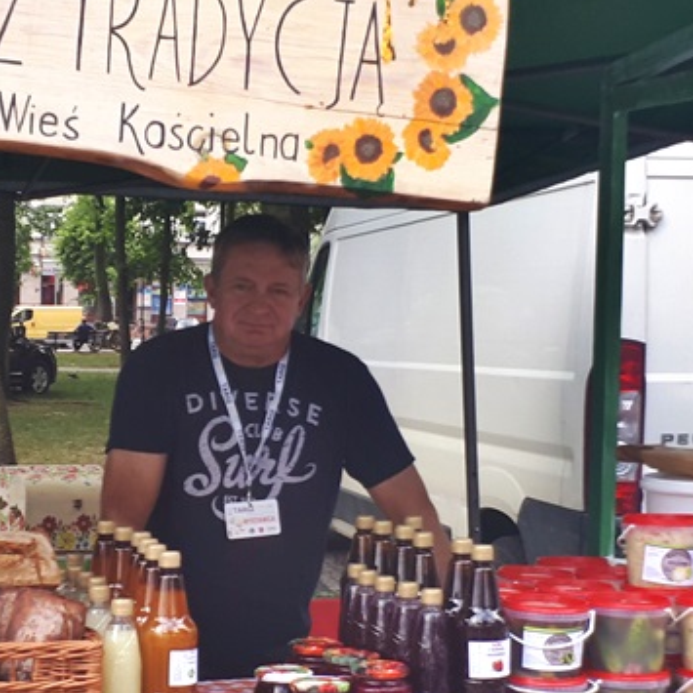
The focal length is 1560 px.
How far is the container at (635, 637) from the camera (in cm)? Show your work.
Opposite edges: (630, 588), (630, 676)
True size ~ 12.8 cm
Size in pixels = 676 - 588 = 88 px
Depth = focal length * true size / size in pixels = 1560 * 12.8 / 88 = 226.9 cm
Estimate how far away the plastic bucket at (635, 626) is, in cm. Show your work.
Opposite edges: (630, 588), (630, 675)
True size ~ 12.8 cm
Size in pixels = 675 - 588 = 87 px
Depth = focal length * true size / size in pixels = 1560 * 12.8 / 87 = 229.5 cm
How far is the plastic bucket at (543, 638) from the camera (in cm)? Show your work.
Opposite edges: (505, 613), (593, 613)
True size ~ 13.4 cm
Size in pixels = 593 - 505 = 88 px
Depth = focal length * true size / size in pixels = 1560 * 13.4 / 88 = 237.5 cm
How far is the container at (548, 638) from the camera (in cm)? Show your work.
Opposite edges: (505, 613), (593, 613)
True size ~ 13.4 cm
Size in pixels = 593 - 505 = 88 px
Depth = focal length * true size / size in pixels = 1560 * 13.4 / 88 = 237.5 cm
